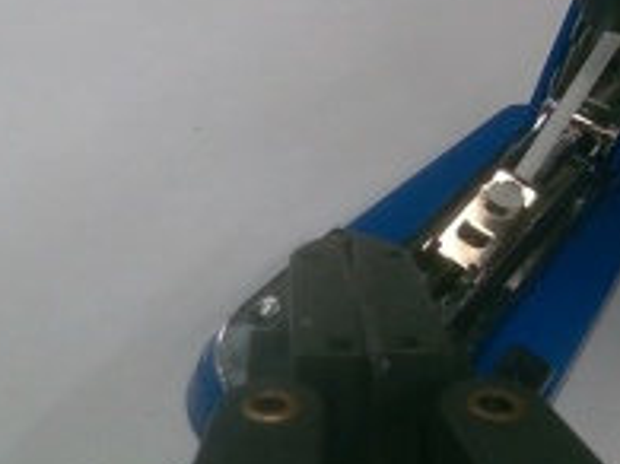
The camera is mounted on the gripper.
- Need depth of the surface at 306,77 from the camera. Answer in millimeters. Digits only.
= 217
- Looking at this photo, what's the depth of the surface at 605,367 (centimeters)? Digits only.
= 15.4
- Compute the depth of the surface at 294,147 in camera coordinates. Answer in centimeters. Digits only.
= 19.3
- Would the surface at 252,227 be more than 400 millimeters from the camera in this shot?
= No
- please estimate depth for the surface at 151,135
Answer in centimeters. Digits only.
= 18.9
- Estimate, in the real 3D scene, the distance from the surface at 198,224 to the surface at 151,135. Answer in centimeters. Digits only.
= 3.6
